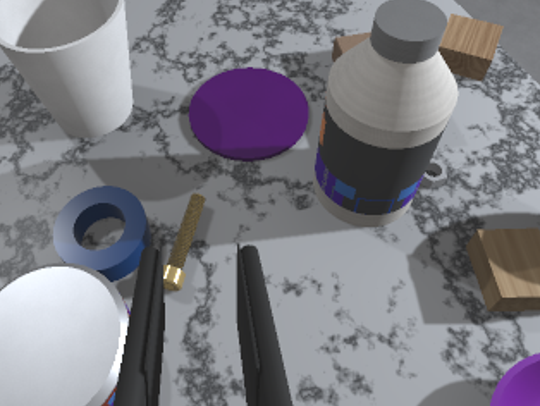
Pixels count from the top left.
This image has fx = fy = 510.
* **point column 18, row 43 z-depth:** 311mm
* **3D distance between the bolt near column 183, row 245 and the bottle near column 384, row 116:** 137mm
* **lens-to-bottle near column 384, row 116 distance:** 243mm
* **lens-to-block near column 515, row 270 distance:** 293mm
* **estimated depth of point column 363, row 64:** 241mm
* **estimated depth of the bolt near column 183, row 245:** 303mm
